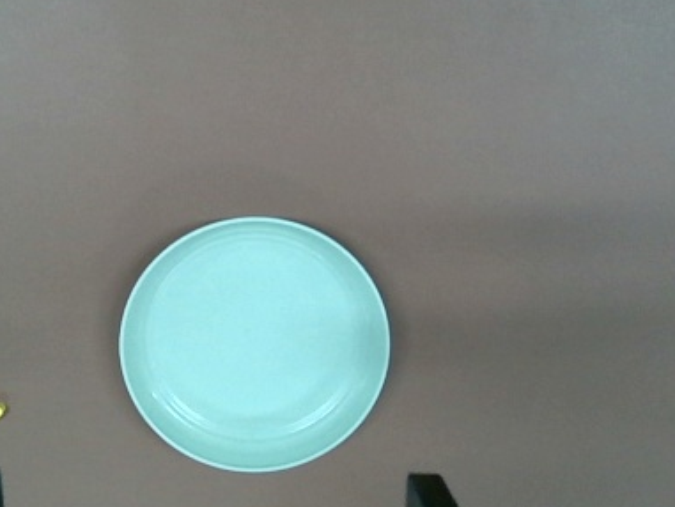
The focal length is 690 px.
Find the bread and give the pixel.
No bread in this image
camera to the surface at (170, 491) distance pls
Use millimetres. Number only.
545
Tell me how far into the scene the green plate at (256, 343) sits, measured from the camera. Use millimetres. Number only.
520
distance camera the surface at (135, 305)
Use millimetres. Number only.
488
